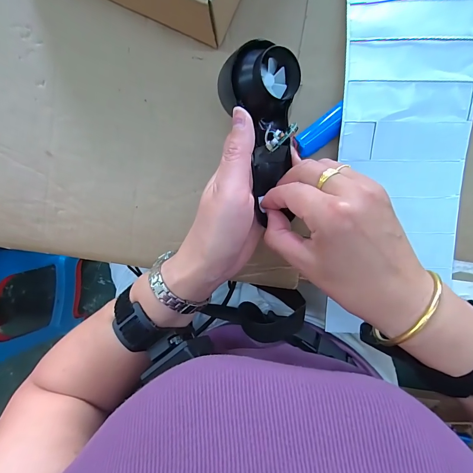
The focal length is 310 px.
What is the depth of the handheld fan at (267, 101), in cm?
26.2
